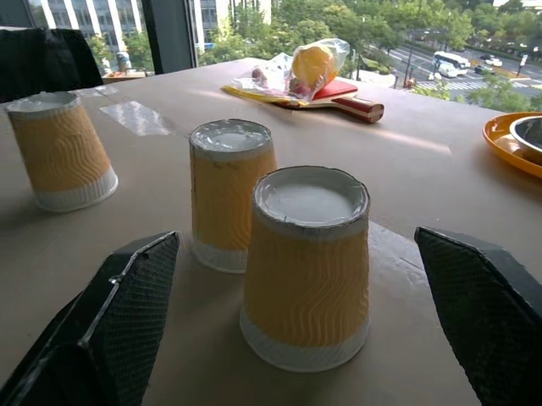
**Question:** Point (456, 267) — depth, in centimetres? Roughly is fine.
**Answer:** Around 8 centimetres.

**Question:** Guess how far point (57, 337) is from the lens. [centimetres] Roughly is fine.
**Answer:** About 6 centimetres from the camera.

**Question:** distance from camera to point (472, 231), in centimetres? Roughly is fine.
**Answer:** The camera is 26 centimetres from point (472, 231).

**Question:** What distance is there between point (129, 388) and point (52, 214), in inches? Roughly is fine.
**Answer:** About 11 inches, straight-line.

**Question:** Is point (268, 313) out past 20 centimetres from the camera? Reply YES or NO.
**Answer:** NO.

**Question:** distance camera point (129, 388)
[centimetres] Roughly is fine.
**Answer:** Somewhere near 7 centimetres.

